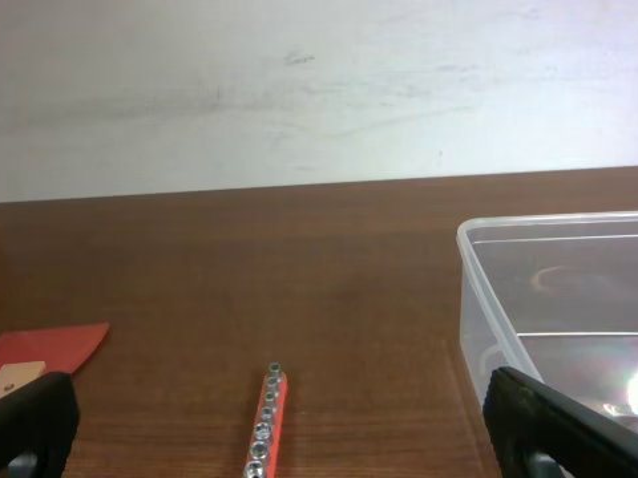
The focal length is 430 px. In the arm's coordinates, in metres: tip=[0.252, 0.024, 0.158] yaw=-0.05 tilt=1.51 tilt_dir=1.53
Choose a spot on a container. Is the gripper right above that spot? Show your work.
Container: pixel (585, 296)
Where the gripper would land: below the image
Error right in the image ≈ 0.211 m
Error up in the image ≈ 0.190 m
Image right, in the arm's axes = (cos(yaw), sin(yaw)) = (cos(-0.05), sin(-0.05)) = (0.999, -0.050)
Image up, in the arm's axes = (-sin(yaw), cos(yaw)) = (0.050, 0.999)
Move = error right × image right + error up × image up = 0.211 × (0.999, -0.050) + 0.190 × (0.050, 0.999) = (0.220, 0.179) m
Target = tip + move = (0.252, 0.024) + (0.220, 0.179) = (0.472, 0.203) m
Length of the move = √(0.220² + 0.179²) = 0.284 m
Lined up (within 0.02 m)? 0.284 ≥ 0.02, so no
